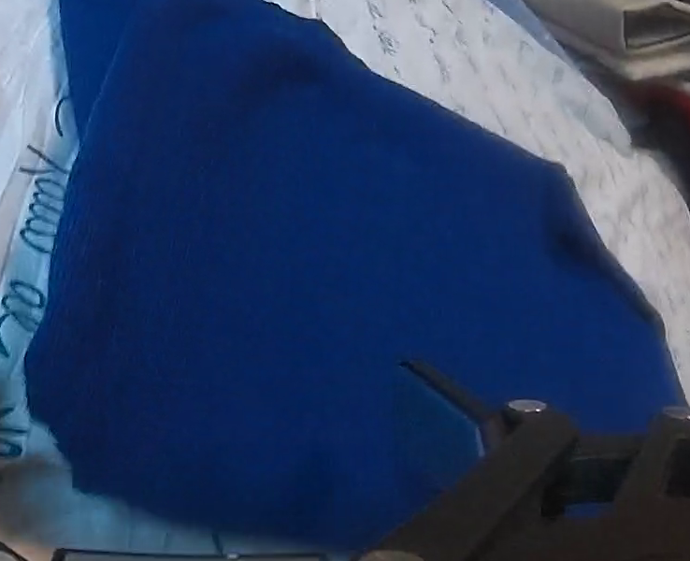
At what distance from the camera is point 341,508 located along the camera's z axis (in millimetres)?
183

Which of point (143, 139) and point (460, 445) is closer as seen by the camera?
point (460, 445)

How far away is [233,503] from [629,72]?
1.630m

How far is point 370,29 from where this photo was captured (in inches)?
17.75

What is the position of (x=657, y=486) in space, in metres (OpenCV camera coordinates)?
(0.042, 0.027, 0.082)

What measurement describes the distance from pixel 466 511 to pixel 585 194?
1.819 feet

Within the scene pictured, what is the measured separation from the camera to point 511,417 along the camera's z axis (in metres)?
0.112

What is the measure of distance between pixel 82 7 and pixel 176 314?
132mm

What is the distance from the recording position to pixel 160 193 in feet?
0.602

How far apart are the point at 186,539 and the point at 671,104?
69.70 inches

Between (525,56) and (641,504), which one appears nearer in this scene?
(641,504)

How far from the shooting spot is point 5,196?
0.168 m

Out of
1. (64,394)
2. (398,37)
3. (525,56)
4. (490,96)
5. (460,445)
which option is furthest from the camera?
(525,56)

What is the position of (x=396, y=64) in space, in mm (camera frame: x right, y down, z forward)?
(37, -139, 441)

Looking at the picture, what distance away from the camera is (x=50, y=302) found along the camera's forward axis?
155 mm

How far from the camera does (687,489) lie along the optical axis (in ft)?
0.301

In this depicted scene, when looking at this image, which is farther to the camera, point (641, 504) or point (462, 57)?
point (462, 57)

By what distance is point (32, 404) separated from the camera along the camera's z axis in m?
0.142

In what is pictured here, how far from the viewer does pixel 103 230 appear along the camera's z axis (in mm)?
167

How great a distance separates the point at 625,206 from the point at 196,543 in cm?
63.6

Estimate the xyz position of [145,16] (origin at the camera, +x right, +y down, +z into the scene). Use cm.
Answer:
(-6.7, -9.2, 22.3)

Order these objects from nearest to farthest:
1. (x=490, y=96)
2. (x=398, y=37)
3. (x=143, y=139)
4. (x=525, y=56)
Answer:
1. (x=143, y=139)
2. (x=398, y=37)
3. (x=490, y=96)
4. (x=525, y=56)

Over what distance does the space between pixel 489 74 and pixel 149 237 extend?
498 mm
